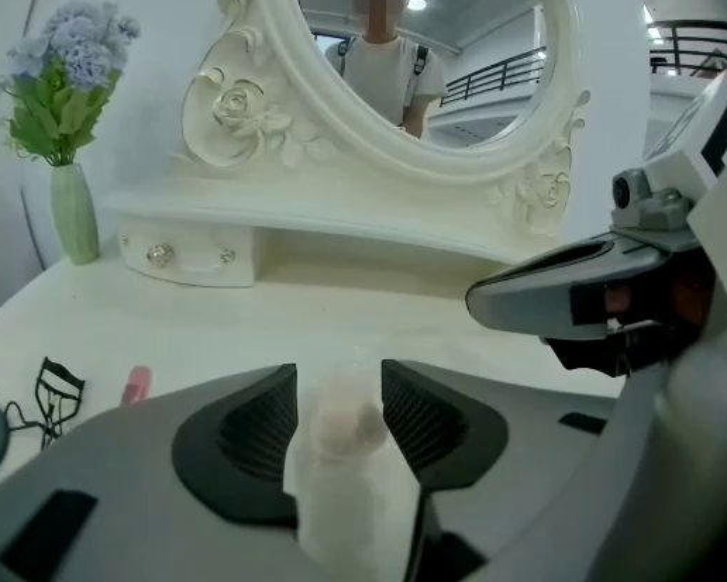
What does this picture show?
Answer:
A robot gripper holds a pale object in front of a white vanity table with a mirror and a vase of flowers.
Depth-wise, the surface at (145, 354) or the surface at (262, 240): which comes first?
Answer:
For the surface at (145, 354) versus the surface at (262, 240), closer to the camera is the surface at (145, 354).
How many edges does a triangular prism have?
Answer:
Nine edges
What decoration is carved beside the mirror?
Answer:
Roses, leaves and scrolls
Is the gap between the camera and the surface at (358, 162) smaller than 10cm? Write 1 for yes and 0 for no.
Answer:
0
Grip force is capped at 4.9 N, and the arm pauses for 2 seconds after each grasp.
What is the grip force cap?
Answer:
The grip force is capped at 4.9 N.
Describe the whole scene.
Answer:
A white vanity table with an ornate mirror stands against a pale wall, with a green vase of blue flowers on the left. An eyelash curler and a small pink item lie on the tabletop. Gray and black gripper parts fill the foreground, holding a pale, blurry object, and another robot gripper is on the right.
